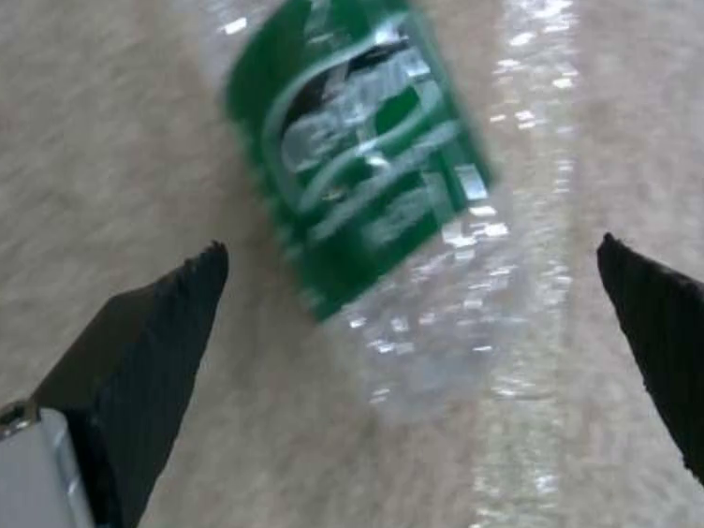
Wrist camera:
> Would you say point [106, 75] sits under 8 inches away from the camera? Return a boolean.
true
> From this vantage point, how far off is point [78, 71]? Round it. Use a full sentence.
As far as I can tell, point [78, 71] is 5 inches from the camera.
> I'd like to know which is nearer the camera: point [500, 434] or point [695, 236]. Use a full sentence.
When point [500, 434] and point [695, 236] are compared by distance to the camera, the closer is point [500, 434].
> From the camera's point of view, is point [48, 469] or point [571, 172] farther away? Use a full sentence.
Comparing point [571, 172] with point [48, 469], the object at greater depth is point [571, 172].
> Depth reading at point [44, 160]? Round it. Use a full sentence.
From where the picture was taken, point [44, 160] is about 5 inches away.
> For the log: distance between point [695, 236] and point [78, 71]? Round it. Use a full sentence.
The actual distance between point [695, 236] and point [78, 71] is close to 10 inches.
